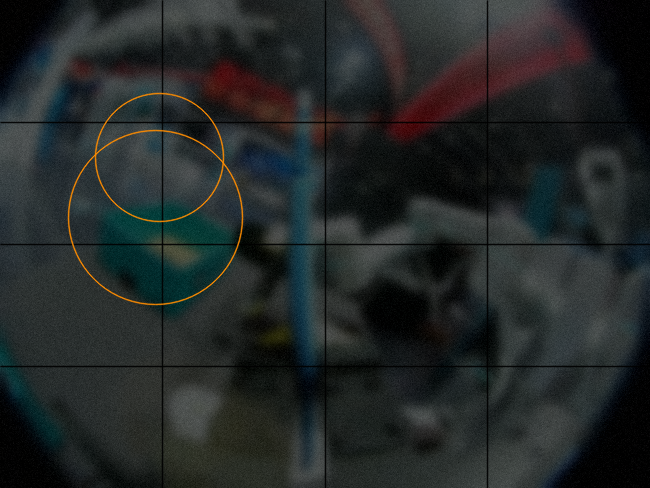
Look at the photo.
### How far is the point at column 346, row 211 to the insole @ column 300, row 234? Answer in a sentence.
The point at column 346, row 211 and the insole @ column 300, row 234 sit about 2.5 m from each other.

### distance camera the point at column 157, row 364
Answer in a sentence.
Seen from the camera, the point at column 157, row 364 lies at a depth of 0.3 m.

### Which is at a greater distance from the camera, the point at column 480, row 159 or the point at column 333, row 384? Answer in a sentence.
Between the point at column 480, row 159 and the point at column 333, row 384, the greater distance from the camera belongs to the point at column 480, row 159.

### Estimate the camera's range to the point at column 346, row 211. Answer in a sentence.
The scene depth at the point at column 346, row 211 is 2.6 m.

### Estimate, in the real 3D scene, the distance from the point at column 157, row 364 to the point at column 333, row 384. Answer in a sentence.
Measured point to point, the point at column 157, row 364 and the point at column 333, row 384 are 0.4 m apart.

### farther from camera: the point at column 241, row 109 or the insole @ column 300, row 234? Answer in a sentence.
Depth comparison of the point at column 241, row 109 and the insole @ column 300, row 234: the farther is the point at column 241, row 109.

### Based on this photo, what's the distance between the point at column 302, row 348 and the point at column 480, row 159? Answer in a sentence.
The segment joining the point at column 302, row 348 and the point at column 480, row 159 has a length of 6.6 m.

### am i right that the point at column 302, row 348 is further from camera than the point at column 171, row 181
no

